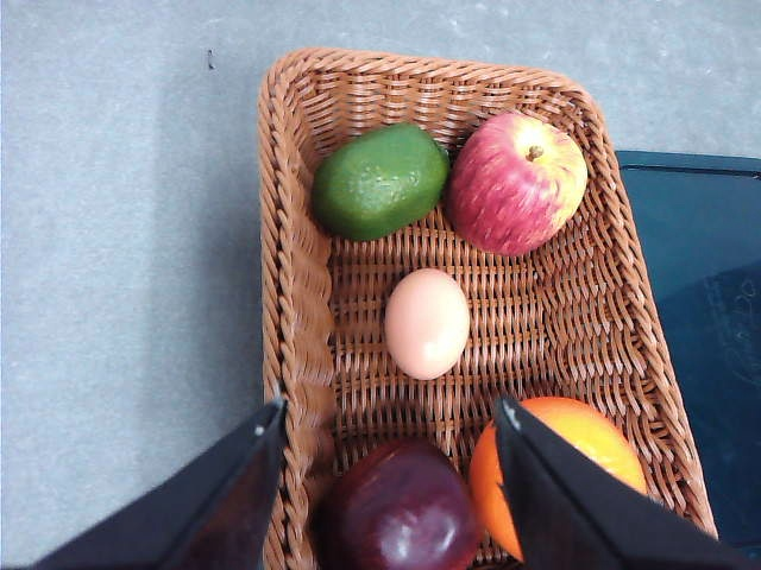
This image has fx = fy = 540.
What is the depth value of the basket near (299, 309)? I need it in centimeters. 24.7 centimeters
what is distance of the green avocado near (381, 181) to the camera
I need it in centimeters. 27.0 centimeters
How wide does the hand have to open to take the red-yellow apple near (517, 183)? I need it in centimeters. 6.9 centimeters
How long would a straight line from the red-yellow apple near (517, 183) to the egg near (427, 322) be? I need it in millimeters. 83 millimeters
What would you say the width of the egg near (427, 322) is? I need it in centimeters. 4.4 centimeters
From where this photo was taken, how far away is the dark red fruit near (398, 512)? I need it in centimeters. 21.2 centimeters
